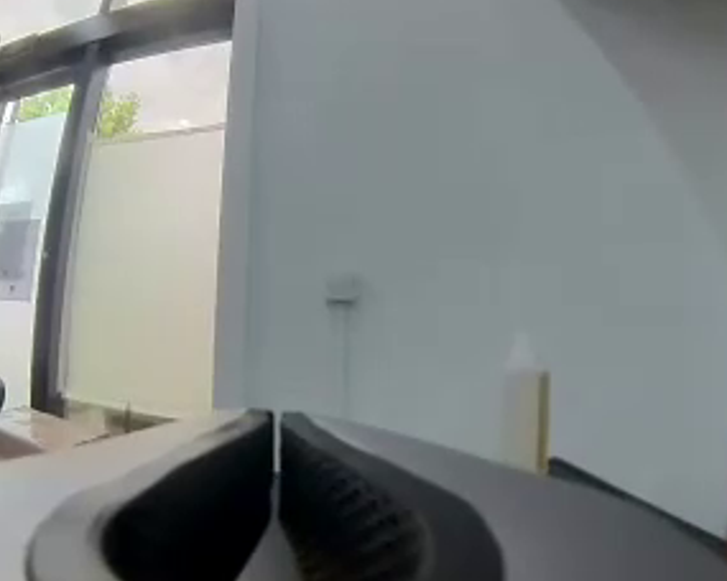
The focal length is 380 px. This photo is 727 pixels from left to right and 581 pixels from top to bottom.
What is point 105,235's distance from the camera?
1.455 m

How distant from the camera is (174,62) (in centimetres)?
150.9

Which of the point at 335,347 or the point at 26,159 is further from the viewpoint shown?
the point at 26,159

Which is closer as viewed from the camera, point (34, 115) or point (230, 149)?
point (230, 149)

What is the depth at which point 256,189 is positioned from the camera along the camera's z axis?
1.120 m

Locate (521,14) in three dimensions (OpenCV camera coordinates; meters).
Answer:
(0.605, -0.937, 1.146)

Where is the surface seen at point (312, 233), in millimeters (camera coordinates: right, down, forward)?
(-145, -165, 1105)

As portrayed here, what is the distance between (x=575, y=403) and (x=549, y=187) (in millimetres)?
613

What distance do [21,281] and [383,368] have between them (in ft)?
5.911

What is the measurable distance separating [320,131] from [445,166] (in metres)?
0.396

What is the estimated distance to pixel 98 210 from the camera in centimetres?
146.8

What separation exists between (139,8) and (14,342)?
6.251ft

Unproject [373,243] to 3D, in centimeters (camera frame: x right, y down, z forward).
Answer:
(3.1, -13.2, 109.8)

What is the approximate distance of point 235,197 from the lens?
1106 millimetres

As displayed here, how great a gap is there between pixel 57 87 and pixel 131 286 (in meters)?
1.357

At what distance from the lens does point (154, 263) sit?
4.716 ft

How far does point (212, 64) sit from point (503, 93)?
1274 mm

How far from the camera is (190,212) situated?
1.445 meters

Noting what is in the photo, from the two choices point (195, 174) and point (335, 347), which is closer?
point (335, 347)

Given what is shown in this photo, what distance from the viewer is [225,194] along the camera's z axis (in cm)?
110.9

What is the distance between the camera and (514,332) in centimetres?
107.4
